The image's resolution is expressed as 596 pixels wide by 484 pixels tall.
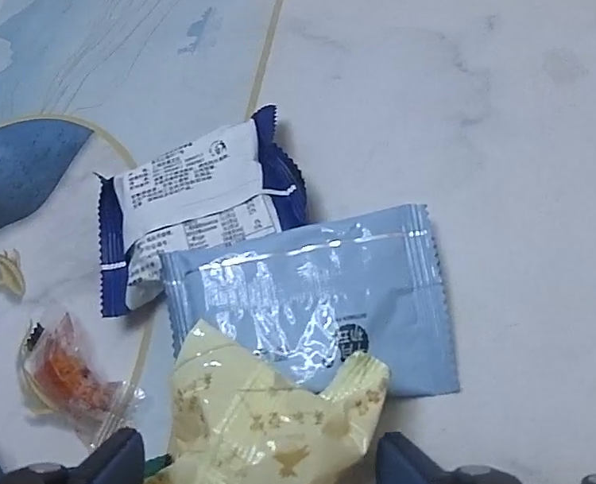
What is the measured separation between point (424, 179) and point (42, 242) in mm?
164

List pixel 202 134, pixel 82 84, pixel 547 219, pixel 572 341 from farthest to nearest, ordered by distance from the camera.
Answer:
pixel 82 84 > pixel 202 134 > pixel 547 219 > pixel 572 341

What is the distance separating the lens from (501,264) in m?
0.18

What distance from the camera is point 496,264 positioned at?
18.4cm

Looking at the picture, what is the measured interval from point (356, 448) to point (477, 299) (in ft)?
0.24

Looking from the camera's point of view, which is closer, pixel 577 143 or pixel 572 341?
pixel 572 341

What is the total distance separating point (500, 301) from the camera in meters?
0.18

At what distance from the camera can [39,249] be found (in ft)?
0.80

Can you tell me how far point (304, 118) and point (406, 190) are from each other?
2.22 inches

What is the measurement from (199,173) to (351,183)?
0.06 meters

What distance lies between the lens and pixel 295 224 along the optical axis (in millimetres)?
197

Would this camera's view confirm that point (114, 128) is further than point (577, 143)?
Yes

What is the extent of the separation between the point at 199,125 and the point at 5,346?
126mm

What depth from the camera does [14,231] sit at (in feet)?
0.84

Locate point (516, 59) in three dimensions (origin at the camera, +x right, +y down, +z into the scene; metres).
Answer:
(0.090, -0.076, 0.225)

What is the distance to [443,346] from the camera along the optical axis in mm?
171

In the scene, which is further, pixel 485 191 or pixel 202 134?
pixel 202 134

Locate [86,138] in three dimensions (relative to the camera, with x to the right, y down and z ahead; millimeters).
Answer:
(-102, -52, 273)

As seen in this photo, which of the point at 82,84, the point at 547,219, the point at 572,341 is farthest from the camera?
the point at 82,84

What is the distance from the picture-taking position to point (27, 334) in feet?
0.73

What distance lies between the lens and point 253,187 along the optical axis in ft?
0.68

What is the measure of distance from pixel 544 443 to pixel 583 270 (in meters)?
0.06

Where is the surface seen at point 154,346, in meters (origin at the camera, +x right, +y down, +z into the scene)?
(-0.051, 0.037, 0.204)
